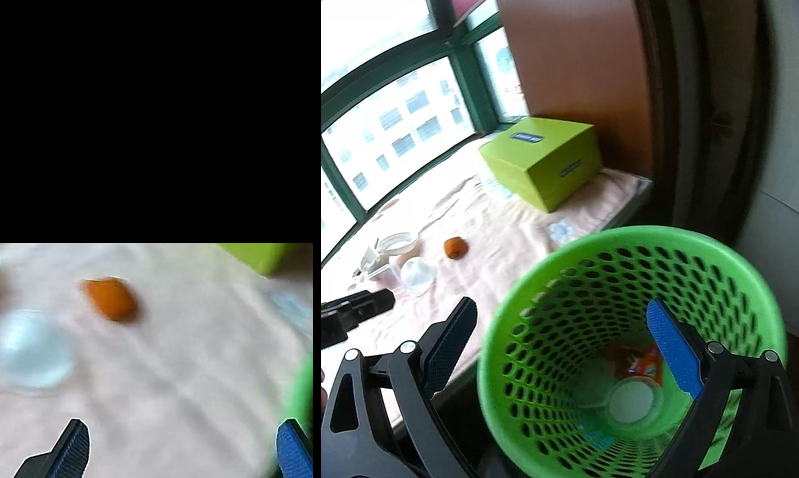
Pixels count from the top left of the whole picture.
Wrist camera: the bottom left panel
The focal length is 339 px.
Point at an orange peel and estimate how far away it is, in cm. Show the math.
Position in the image: (110, 297)
Endpoints: (98, 278), (130, 322)
Span in the image = √((130 - 98)² + (322 - 278)²) = 54 px
Actual span ≈ 4.7 cm
Depth = focal length × actual span / span in the image = 339 × 4.7 / 54 = 29.5 cm
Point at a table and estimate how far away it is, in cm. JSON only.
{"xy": [181, 404], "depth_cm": 24.8}
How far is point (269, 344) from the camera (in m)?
0.30
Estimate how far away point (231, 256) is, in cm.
36.3
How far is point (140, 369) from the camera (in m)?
0.26
